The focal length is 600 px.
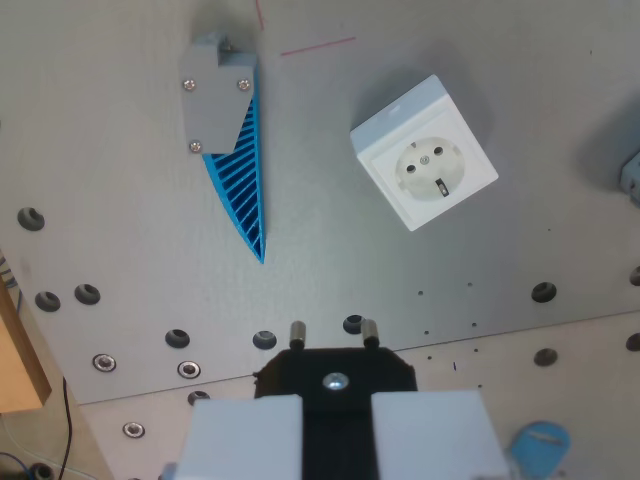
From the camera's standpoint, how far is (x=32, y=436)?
1.532 metres

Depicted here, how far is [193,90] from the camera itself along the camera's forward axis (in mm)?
333

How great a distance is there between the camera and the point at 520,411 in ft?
1.648

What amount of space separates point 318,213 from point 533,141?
14.7 cm

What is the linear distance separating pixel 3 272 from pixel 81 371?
94mm

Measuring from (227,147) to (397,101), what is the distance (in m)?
0.109

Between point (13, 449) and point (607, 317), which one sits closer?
point (607, 317)

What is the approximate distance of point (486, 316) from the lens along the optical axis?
45.6 centimetres

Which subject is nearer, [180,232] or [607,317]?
[180,232]

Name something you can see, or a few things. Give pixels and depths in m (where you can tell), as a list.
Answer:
- grey bracket [215, 95]: 0.335 m
- black plug [335, 372]
- grey perforated plate [330, 260]: 0.428 m
- white socket [424, 151]: 0.358 m
- blue ribbed wedge [245, 175]: 0.368 m

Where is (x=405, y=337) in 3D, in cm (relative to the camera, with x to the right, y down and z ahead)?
(6.3, 7.0, 46.3)

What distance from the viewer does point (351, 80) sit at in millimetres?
371

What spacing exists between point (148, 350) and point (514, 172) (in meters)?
0.296

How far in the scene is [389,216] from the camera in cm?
41.4

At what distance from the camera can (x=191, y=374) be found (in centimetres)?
47.4

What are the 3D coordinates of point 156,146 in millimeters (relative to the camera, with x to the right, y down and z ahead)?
(-106, -63, 387)

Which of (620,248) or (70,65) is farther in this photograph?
(620,248)

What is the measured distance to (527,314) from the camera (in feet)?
1.498
